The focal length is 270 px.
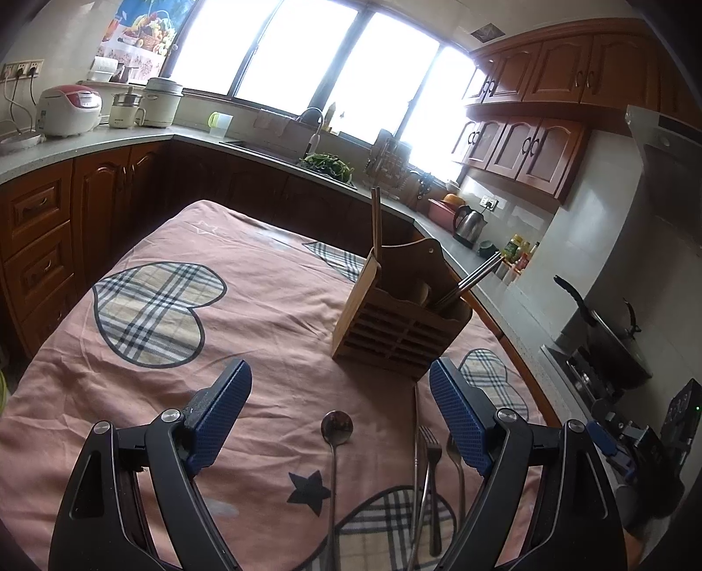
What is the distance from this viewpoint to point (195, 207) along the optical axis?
0.53 m

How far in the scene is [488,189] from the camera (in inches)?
64.41

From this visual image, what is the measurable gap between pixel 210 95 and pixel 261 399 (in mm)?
2194

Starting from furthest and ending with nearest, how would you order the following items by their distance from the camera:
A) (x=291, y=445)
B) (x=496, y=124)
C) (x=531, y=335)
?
(x=496, y=124)
(x=531, y=335)
(x=291, y=445)

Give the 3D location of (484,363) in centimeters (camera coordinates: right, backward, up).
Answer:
(30.3, -48.6, -15.4)

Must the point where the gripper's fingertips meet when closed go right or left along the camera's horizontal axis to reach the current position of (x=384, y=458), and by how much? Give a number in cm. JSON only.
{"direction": "right", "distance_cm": 4.9}

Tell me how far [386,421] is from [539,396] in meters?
0.44

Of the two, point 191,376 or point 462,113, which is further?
point 462,113

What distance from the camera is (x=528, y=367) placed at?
0.51 meters

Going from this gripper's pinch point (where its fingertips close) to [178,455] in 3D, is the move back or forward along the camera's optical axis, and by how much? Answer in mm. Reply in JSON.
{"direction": "back", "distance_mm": 77}

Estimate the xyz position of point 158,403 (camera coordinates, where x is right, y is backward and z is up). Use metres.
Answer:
(-0.160, -0.187, -0.103)

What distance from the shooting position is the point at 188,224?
0.46m

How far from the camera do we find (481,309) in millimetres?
750

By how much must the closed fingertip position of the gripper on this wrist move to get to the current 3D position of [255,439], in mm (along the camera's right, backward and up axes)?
(-72, -75, -98)

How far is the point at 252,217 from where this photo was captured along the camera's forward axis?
1361mm

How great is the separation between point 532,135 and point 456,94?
3.209 ft

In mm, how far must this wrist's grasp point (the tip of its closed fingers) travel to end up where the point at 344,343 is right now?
211

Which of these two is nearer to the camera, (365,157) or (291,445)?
(291,445)

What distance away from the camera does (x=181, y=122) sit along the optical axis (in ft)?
4.79

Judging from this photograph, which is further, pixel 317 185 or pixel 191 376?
pixel 317 185

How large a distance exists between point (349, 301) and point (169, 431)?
31.0 cm

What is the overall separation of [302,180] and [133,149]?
85.2cm

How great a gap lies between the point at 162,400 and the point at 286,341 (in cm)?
17.3

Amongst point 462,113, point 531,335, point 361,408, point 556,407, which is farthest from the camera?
point 462,113

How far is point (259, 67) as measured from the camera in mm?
1484

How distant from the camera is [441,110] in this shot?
1723 millimetres

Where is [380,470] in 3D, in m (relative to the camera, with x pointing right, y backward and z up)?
(0.043, -0.226, -0.184)
